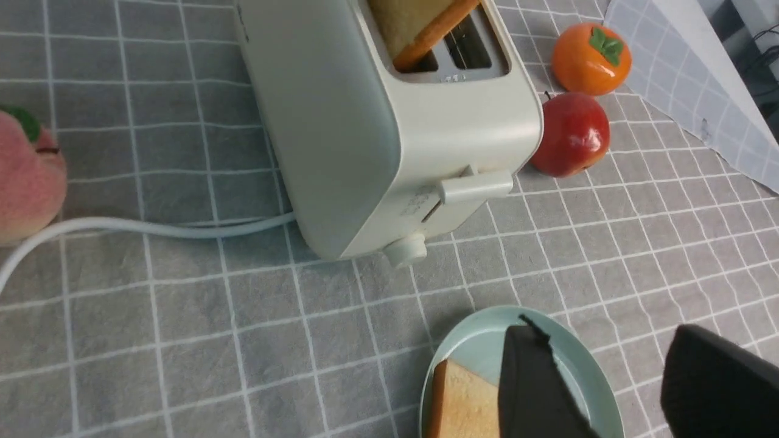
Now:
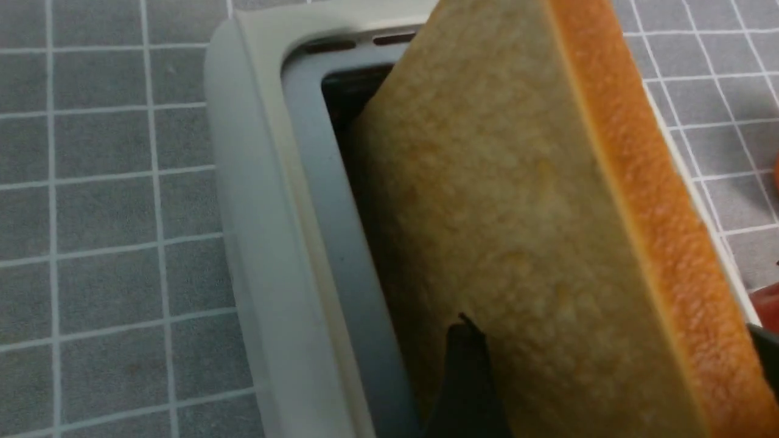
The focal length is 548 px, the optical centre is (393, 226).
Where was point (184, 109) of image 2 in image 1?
out of view
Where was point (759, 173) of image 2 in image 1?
[544, 64]
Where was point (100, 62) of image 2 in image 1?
out of view
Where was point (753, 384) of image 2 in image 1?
on the gripper
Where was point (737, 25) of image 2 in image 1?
out of view
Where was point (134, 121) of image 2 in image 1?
out of view
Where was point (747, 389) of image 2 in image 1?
on the gripper
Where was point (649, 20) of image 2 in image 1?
out of view
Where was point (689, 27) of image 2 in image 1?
out of view
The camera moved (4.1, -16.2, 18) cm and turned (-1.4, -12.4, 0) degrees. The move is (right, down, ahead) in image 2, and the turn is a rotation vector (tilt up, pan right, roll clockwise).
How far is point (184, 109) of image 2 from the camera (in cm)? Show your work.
In image 1: out of view, so can't triangulate
Estimated depth ≈ 29.1 cm
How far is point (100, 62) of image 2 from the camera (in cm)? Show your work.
In image 1: out of view, so can't triangulate
Estimated depth ≈ 28.7 cm
